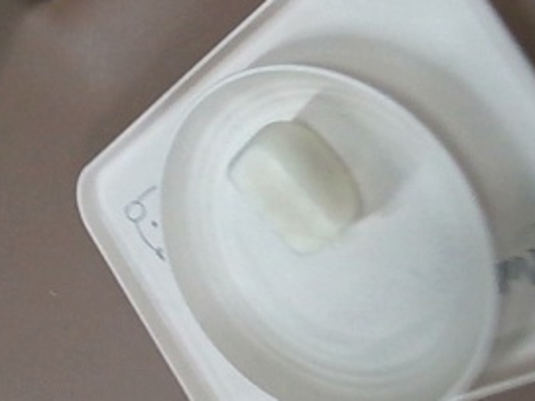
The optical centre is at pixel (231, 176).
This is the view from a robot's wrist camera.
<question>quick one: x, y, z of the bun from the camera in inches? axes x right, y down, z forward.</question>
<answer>(1.3, 0.2, 15.3)</answer>
